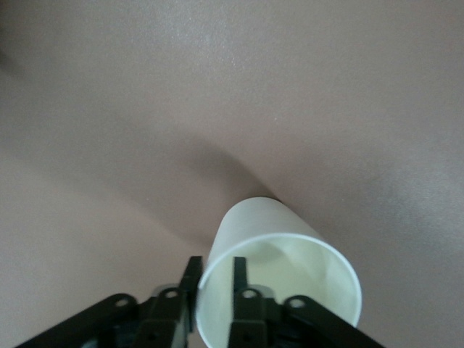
Q1. how far till the fingertips are even with the cup
A1. about 3.9 centimetres

Q2. Relative to my gripper, is the cup on the left or the right?
A2. right

